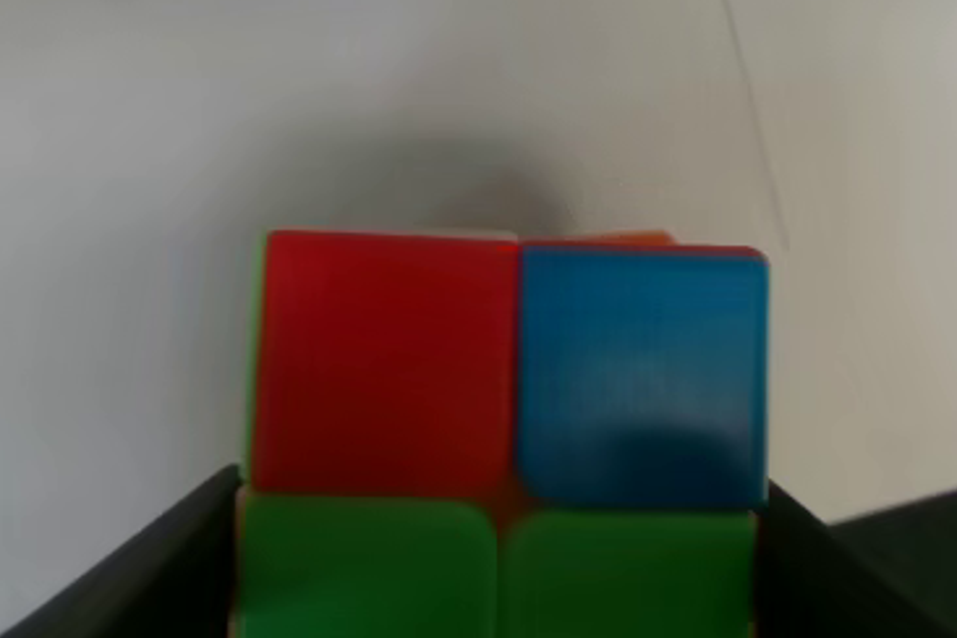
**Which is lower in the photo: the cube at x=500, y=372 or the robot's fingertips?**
the robot's fingertips

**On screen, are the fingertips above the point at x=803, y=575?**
yes

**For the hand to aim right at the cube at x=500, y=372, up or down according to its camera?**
up

